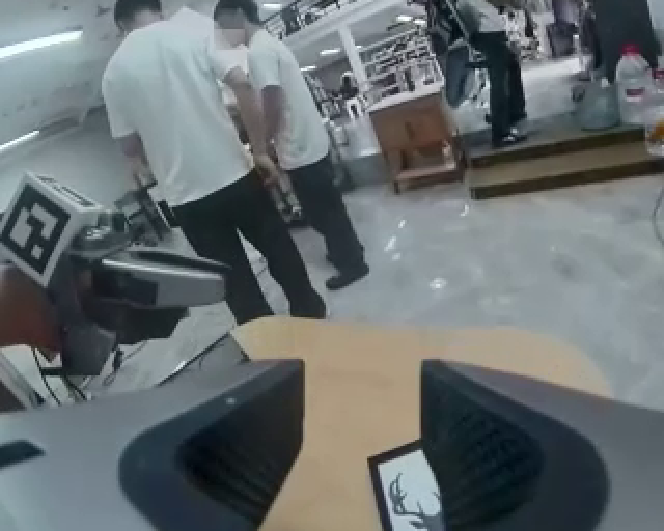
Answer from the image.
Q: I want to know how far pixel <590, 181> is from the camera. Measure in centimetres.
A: 153.8
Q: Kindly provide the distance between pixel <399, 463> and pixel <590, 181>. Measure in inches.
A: 80.0
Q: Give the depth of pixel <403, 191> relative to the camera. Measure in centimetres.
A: 260.2
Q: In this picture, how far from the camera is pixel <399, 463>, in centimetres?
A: 46.8
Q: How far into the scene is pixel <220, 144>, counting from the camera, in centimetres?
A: 112.4
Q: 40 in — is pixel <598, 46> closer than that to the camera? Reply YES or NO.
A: NO
